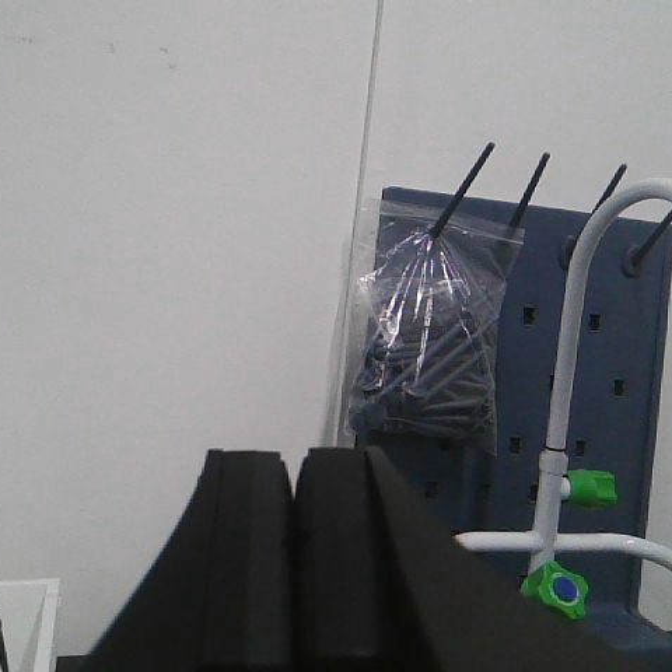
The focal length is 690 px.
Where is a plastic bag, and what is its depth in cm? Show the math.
Pixel: (434, 293)
Edges: (417, 433), (444, 229)
Span in the image = √((444 − 417)² + (433 − 229)²) = 206 px
Actual span ≈ 23.3 cm
Distance = focal length × actual span ÷ span in the image = 690 × 23.3 ÷ 206 = 78.0 cm
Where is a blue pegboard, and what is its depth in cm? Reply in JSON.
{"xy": [478, 490], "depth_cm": 83.9}
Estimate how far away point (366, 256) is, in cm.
79.6
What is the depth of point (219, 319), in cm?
77.6
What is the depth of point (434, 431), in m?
0.76
